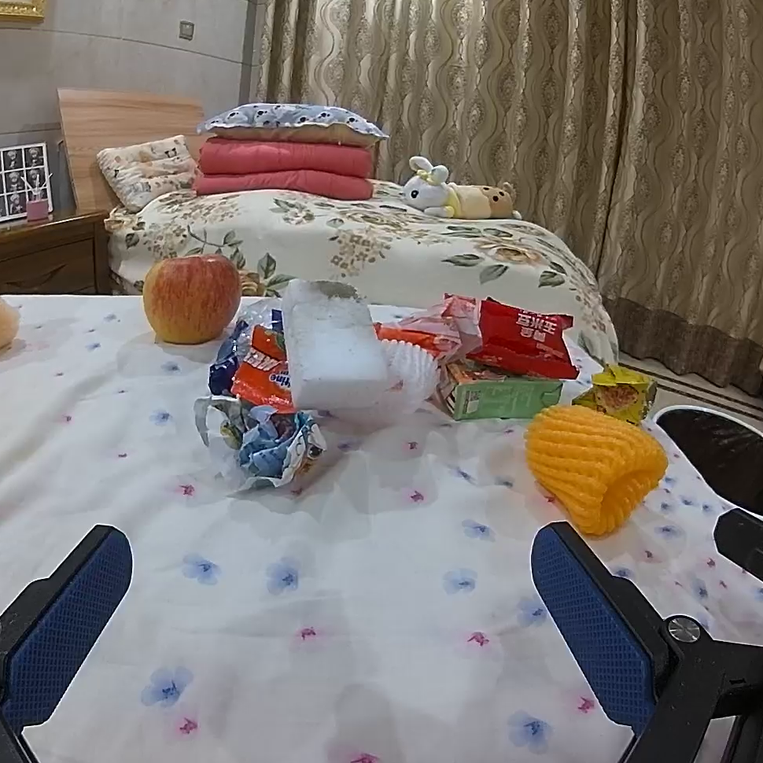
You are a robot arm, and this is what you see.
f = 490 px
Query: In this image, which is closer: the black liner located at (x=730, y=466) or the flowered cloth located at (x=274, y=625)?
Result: That's the flowered cloth.
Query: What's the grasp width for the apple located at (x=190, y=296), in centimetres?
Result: Around 8.6 centimetres across.
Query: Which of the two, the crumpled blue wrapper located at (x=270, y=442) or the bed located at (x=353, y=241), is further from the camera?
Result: My answer is the bed.
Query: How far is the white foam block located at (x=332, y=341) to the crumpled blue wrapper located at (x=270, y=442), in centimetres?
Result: Somewhere around 6.3 centimetres.
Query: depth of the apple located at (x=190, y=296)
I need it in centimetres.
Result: It's 39.3 centimetres away.
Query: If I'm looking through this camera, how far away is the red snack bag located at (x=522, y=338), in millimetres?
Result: Maybe 310 millimetres.
